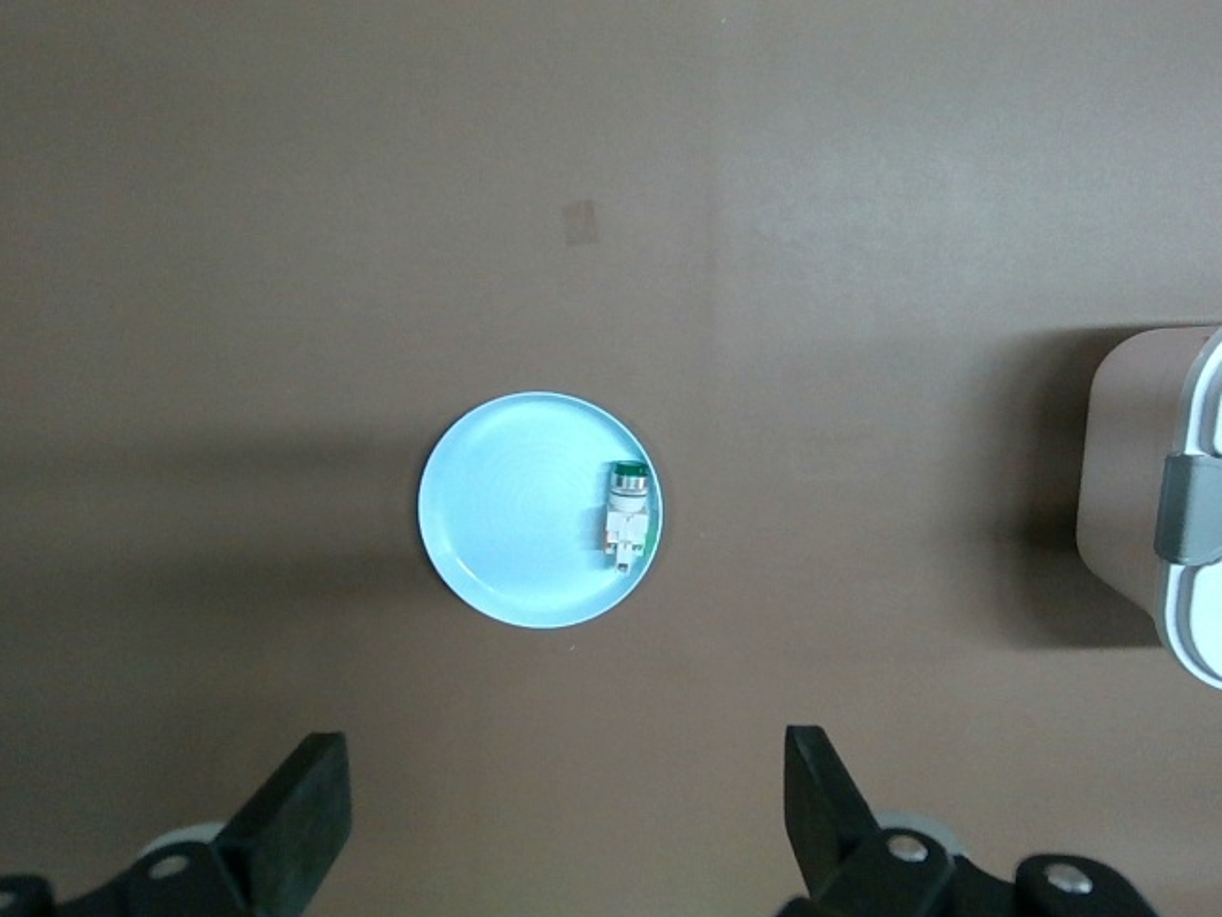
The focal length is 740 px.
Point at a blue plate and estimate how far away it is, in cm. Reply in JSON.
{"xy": [520, 472], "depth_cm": 57.0}
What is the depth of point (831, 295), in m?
0.545
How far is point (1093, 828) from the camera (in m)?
0.634
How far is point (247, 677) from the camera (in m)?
0.606
